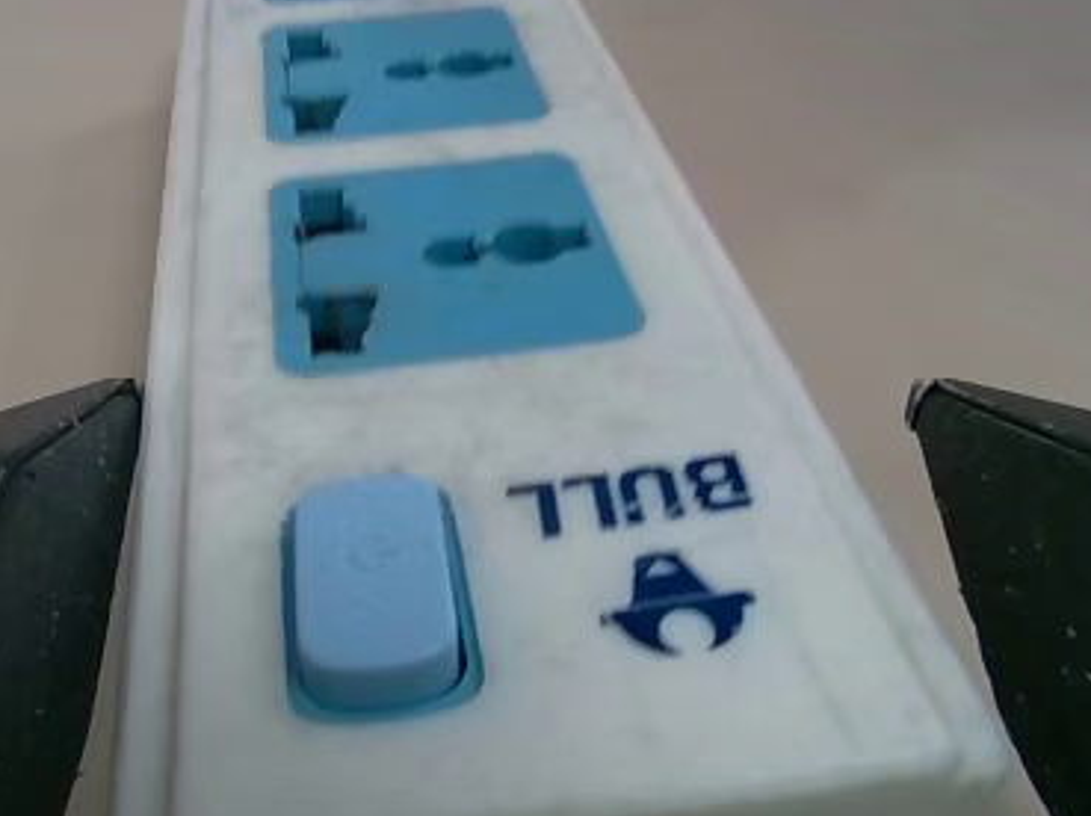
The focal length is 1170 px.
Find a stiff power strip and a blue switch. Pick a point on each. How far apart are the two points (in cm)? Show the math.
Stiff power strip: pixel (542, 678), depth: about 7.9 cm
Blue switch: pixel (376, 610), depth: about 7.9 cm
Difference in the image plane: about 1.2 cm
Depth difference = 7.9 - 7.9 = 0.0 cm
Total distance = sqrt(difference in the image plane^2 + depth difference^2) = sqrt(1.2^2 + 0.0^2) = 1.2 cm
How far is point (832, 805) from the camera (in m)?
0.072
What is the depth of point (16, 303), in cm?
18.2
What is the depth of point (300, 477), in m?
0.094
